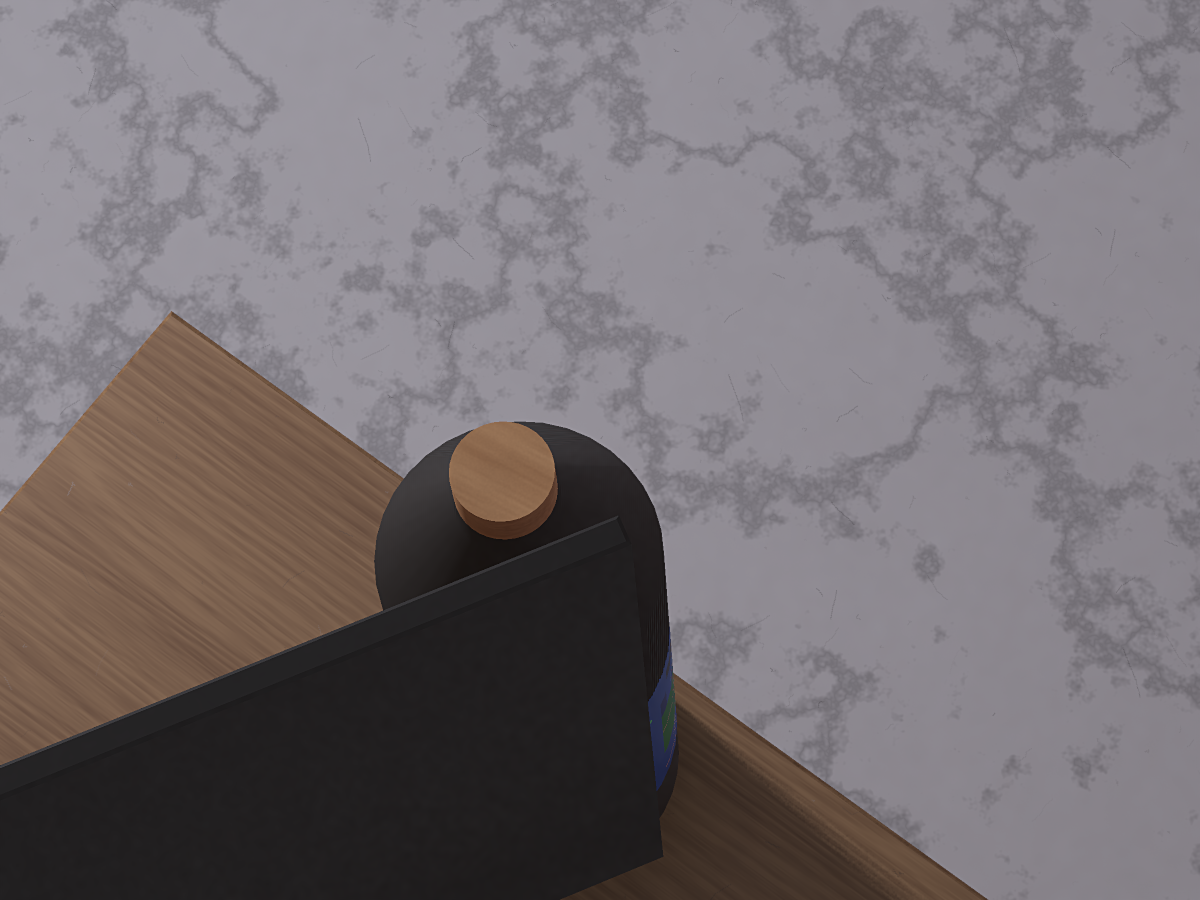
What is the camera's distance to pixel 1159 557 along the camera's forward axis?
7.338 feet

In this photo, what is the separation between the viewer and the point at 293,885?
99.7 centimetres

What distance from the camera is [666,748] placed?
1.23m

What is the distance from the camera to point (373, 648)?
0.84 meters

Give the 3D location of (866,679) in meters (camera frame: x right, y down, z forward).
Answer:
(0.166, 0.143, 2.217)

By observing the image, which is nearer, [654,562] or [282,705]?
[282,705]

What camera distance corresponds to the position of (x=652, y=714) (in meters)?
1.16

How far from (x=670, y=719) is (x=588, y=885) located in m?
0.09

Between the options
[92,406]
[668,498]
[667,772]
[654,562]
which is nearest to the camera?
[654,562]

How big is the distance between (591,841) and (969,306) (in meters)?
1.25

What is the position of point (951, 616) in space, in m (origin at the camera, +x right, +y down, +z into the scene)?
(0.220, 0.104, 2.229)

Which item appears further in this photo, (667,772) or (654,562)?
(667,772)

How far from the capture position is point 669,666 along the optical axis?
45.84 inches

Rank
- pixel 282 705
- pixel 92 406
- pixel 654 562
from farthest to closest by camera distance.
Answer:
pixel 92 406
pixel 654 562
pixel 282 705

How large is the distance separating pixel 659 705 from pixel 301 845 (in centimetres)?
22.9

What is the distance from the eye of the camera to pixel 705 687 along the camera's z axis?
7.283 feet

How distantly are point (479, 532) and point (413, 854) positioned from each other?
9.4 centimetres

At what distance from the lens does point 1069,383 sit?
2278 mm

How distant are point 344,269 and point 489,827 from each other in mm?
1328

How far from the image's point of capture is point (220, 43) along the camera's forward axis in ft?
7.82

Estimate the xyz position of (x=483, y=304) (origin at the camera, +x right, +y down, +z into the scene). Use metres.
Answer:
(-0.076, -0.094, 2.313)

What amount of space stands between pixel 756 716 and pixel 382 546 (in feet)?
3.79
